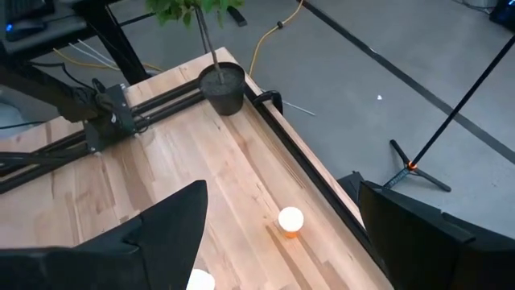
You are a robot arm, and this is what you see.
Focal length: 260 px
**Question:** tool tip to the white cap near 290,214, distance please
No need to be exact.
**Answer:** 15 inches.

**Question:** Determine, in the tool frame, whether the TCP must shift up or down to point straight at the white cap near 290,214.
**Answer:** Down.

